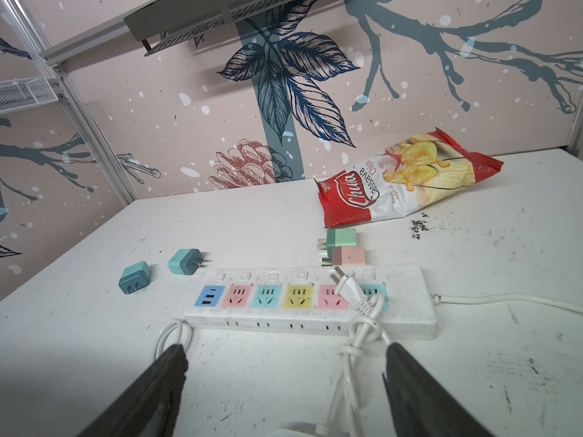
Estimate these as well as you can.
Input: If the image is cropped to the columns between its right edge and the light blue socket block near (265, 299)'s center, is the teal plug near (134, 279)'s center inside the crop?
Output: no
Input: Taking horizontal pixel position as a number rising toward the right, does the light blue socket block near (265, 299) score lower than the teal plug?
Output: no
